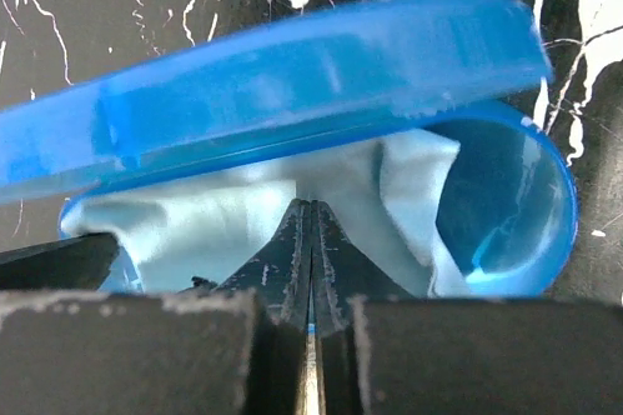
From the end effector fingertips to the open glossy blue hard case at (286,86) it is 7.3 cm.
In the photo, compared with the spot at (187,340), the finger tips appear higher.
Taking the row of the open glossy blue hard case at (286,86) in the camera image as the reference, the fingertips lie below it.
